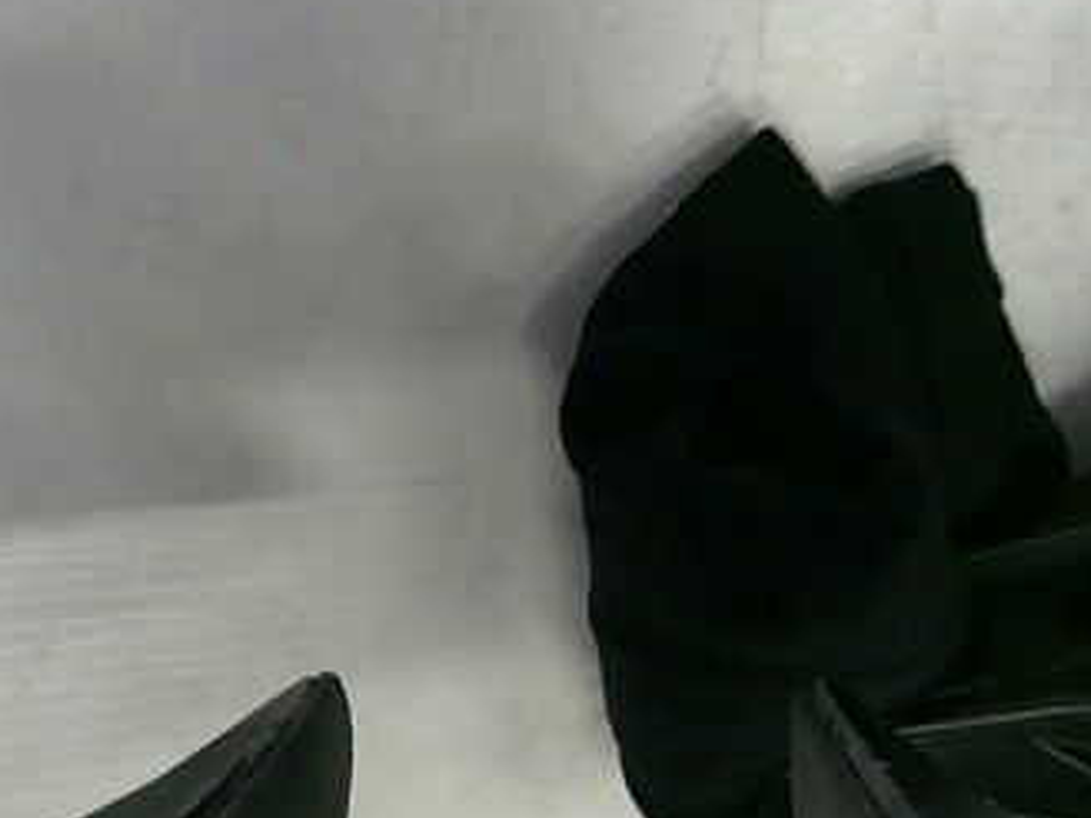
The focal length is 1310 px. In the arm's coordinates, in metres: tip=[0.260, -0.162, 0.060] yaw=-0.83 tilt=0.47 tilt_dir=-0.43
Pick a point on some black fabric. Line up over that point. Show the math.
Black fabric: at (799, 407)
Spot straight below the gripper: (445, 478)
Offset right in the picture ≈ 0.044 m
Offset up in the picture ≈ 0.011 m
Picture right, in the arm's axes = (cos(yaw), sin(yaw)) = (cos(-0.83), sin(-0.83)) = (0.675, -0.738)
Picture up, in the arm's axes = (-sin(yaw), cos(yaw)) = (0.738, 0.675)
Move = offset right × picture right + offset up × picture up = 0.044 × (0.675, -0.738) + 0.011 × (0.738, 0.675) = (0.038, -0.025) m
New position = tip + move = (0.260, -0.162) + (0.038, -0.025) = (0.298, -0.187) m
Distance to move = √(0.038² + (-0.025)²) = 0.045 m
Lined up already (within 0.02 m)? 0.045 ≥ 0.02, so no
